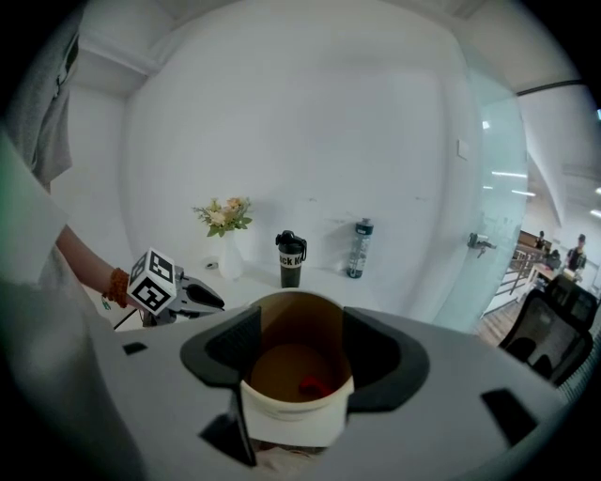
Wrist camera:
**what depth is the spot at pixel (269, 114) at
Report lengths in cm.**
46.3 cm.

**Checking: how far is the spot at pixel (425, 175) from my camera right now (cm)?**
48.1 cm.

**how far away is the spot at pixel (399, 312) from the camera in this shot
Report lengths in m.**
0.724 m.

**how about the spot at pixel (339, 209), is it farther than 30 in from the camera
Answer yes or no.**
No.

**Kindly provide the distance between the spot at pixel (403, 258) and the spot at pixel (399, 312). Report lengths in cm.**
39.5 cm.

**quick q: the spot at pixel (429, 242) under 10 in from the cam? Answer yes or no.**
No.

